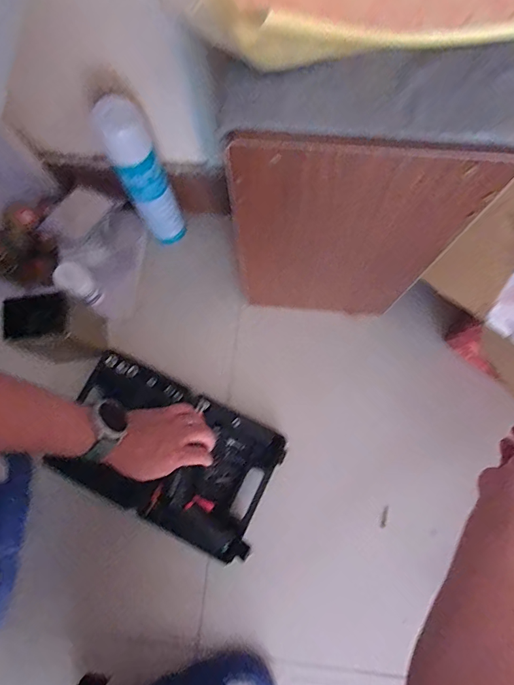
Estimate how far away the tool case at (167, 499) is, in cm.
66.0
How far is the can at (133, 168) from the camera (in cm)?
62.8
